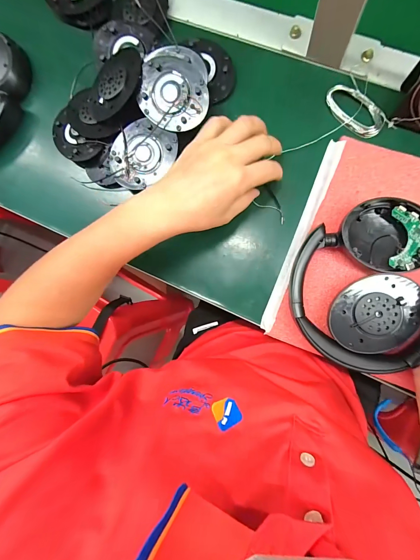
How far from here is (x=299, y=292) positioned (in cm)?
27.6

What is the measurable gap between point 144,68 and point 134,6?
0.095 metres

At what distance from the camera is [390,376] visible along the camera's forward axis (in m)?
0.278

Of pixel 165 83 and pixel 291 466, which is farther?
pixel 165 83

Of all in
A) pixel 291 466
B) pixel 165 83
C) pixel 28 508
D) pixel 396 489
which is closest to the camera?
pixel 28 508

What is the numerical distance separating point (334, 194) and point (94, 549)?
34.6cm

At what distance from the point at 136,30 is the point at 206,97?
0.122m

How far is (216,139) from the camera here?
24.6 centimetres

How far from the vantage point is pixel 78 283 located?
258 millimetres

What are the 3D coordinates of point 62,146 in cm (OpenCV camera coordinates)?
(-18.3, -16.6, 33.8)

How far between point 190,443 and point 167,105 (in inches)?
13.23

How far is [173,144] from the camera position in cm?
31.1

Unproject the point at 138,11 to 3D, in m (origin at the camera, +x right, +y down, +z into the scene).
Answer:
(-0.084, -0.316, 0.319)

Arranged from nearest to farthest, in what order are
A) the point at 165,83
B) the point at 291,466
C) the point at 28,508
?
the point at 28,508 < the point at 291,466 < the point at 165,83

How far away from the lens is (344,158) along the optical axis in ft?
0.953

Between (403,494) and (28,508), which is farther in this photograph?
(403,494)

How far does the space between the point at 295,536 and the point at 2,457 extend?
0.601 ft

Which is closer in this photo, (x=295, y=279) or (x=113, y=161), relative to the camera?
(x=295, y=279)

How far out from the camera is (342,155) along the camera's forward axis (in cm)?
29.0

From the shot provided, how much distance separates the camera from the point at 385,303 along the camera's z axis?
0.841 feet

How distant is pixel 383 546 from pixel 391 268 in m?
0.226

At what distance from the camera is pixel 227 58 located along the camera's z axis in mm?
313

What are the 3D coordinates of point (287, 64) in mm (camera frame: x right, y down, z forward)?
(89, -246, 307)
